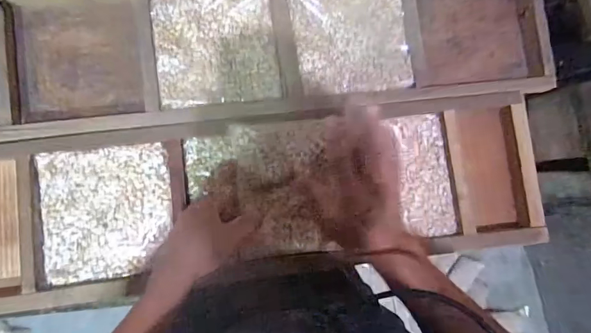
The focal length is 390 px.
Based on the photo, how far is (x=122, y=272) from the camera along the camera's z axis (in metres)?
0.506

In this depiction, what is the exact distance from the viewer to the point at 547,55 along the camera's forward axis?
605 millimetres

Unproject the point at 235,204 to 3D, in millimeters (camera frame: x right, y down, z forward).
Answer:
(-80, 50, 507)

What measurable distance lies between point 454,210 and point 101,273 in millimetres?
496

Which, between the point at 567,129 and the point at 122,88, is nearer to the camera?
the point at 122,88

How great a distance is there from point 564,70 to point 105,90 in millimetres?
1364

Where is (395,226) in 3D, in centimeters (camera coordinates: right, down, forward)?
(11.2, 6.7, 44.7)

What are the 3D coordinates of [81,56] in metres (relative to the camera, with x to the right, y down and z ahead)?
(-0.312, -0.160, 0.537)

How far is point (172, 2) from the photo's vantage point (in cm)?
53.7

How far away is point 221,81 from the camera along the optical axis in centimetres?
54.0

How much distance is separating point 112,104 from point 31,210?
175 mm

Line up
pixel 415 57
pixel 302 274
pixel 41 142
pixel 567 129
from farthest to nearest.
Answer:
pixel 567 129
pixel 415 57
pixel 41 142
pixel 302 274

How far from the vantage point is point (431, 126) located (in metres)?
0.580

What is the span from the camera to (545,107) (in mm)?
1349

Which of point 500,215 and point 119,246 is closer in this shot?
point 119,246

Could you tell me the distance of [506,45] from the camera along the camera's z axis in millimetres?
624

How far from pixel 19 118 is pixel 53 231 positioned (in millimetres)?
172

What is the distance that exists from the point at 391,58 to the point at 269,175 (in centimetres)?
25.2

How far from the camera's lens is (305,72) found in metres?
0.551

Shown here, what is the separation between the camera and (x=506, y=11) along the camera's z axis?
62.9 centimetres

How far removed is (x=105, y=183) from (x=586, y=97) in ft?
4.412

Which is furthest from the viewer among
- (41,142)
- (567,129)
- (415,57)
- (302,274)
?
(567,129)

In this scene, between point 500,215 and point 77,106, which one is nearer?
point 77,106
